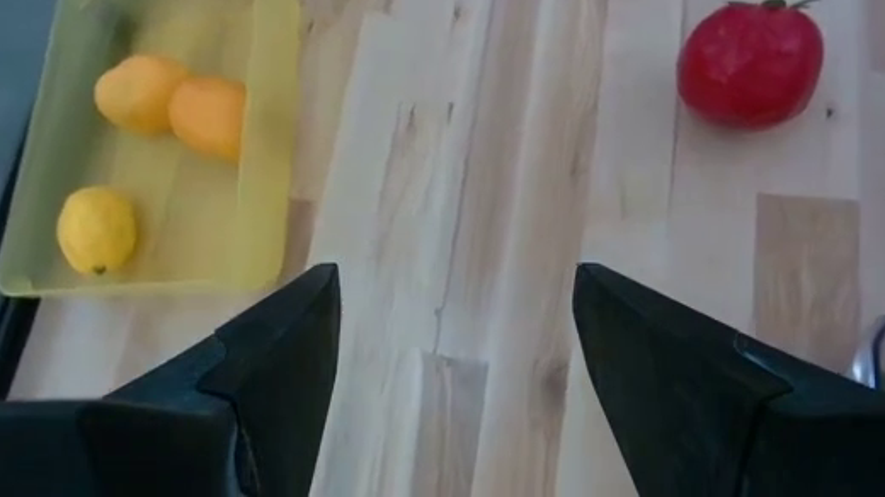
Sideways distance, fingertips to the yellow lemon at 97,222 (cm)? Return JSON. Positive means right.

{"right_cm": -23.1}

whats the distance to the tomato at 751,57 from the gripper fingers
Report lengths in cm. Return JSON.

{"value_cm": 23.0}

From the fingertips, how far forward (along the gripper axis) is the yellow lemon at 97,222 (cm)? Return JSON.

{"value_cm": 26.3}

